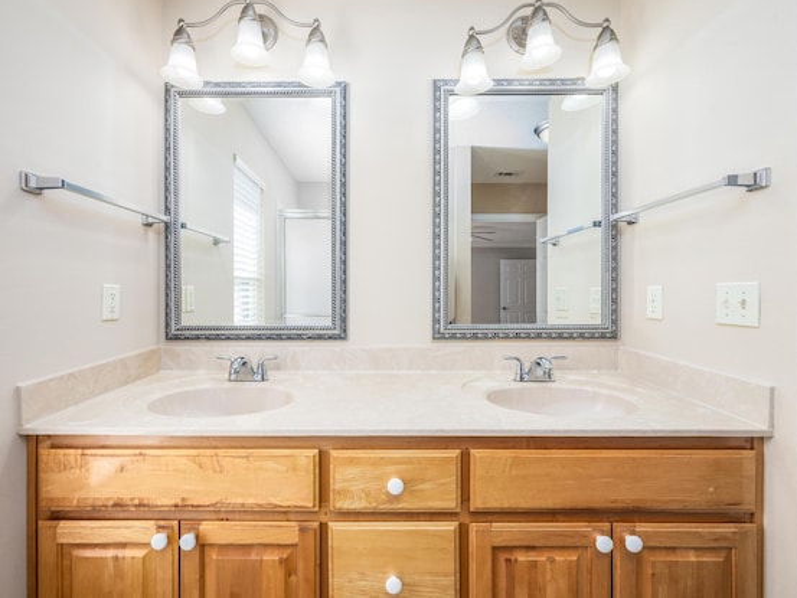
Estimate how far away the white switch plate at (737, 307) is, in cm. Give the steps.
Endpoints: (738, 282), (738, 326)
Physical size ≈ 10.6 cm
Apparent size = 326 − 282 = 44 px
Focal length ≈ 410 px
Depth = focal length × physical size / apparent size = 410 × 10.6 / 44 = 98.8 cm
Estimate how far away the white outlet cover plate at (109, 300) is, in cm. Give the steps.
Endpoints: (111, 283), (110, 321)
Physical size ≈ 11.3 cm
Apparent size = √((111 − 110)² + (321 − 283)²) = 38 px
Depth = focal length × physical size / apparent size = 410 × 11.3 / 38 = 121.9 cm
